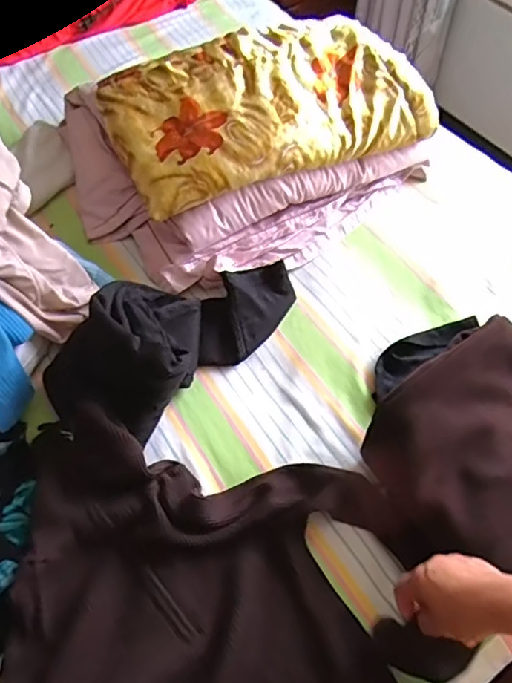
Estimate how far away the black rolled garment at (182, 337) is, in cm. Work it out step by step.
Endpoints: (65, 429), (253, 269)
Physical span ≈ 35.9 cm
Span in the image = sqrt((253 - 65)^2 + (429 - 269)^2) = 247 px
Focal length ≈ 530 px
Distance from the camera = focal length * physical span / span in the image = 530 * 35.9 / 247 = 77.0 cm
